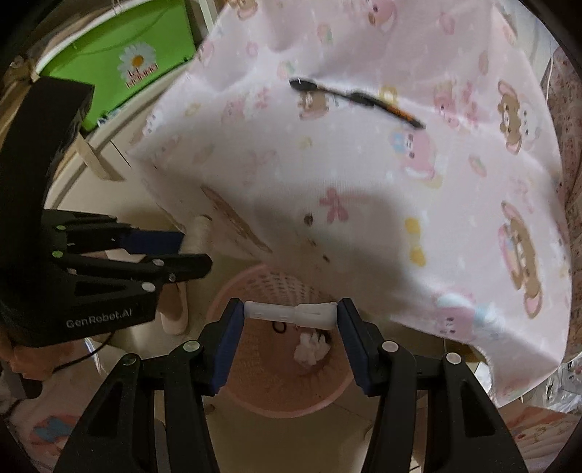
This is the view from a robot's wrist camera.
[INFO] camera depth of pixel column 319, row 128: 0.19 metres
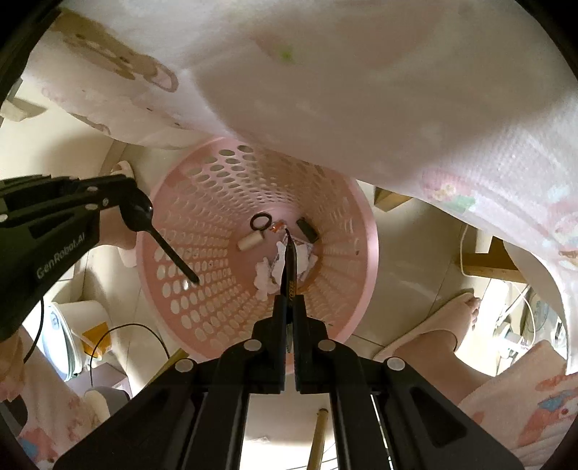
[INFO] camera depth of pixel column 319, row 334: 0.09 metres
